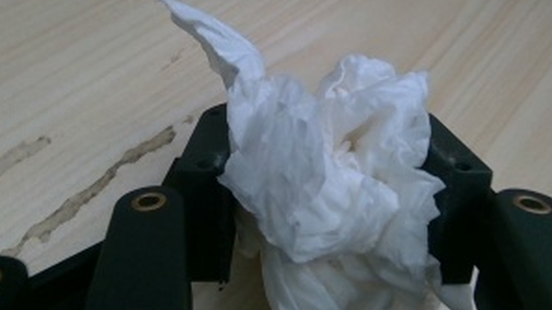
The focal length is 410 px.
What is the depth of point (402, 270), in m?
0.07
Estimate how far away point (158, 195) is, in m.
0.07
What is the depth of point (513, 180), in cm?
12.9
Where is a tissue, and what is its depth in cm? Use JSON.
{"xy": [324, 177], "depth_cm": 6.6}
